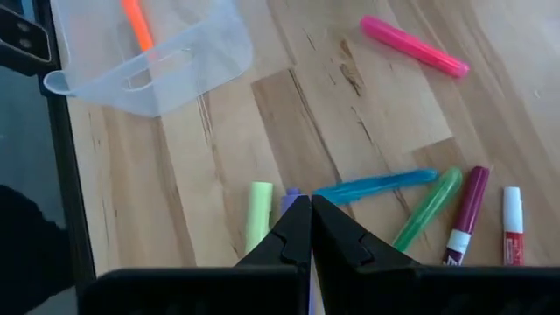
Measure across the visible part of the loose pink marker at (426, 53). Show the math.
Actual size ≈ 9.1 cm
Opposite edges: (360, 21), (467, 73)
Apparent size = √((467 - 360)² + (73 - 21)²) = 119 px
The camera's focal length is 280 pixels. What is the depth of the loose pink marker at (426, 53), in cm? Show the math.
Distance from the camera = focal length × actual size / apparent size = 280 × 9.1 / 119 = 21.4 cm
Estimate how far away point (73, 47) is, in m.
0.294
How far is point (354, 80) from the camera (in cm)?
23.0
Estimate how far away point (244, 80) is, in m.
0.250
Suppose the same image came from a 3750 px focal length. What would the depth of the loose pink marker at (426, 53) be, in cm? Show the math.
Distance from the camera = focal length × actual size / apparent size = 3750 × 9.1 / 119 = 286.8 cm
